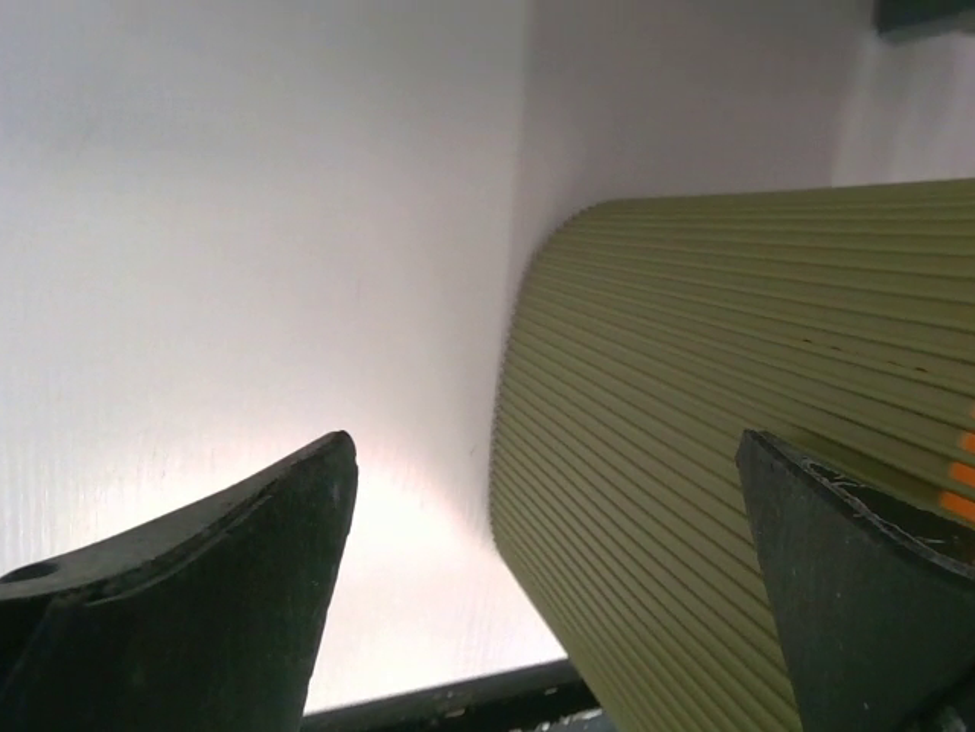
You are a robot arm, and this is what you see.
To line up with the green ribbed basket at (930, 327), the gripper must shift right.
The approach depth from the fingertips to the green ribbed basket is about sixteen millimetres.
